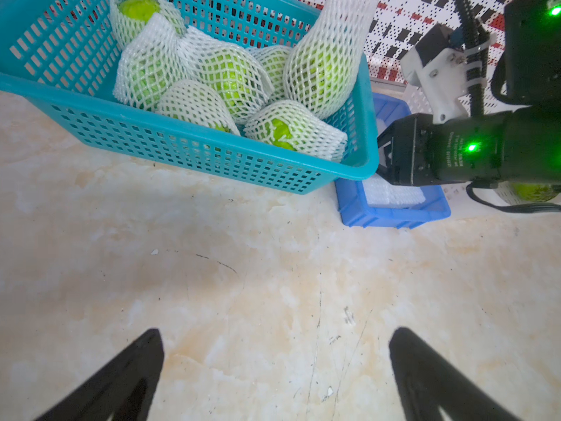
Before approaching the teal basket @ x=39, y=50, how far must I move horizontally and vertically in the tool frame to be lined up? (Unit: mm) left 228 and up 112
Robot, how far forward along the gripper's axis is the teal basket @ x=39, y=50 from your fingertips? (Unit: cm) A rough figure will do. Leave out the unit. 21
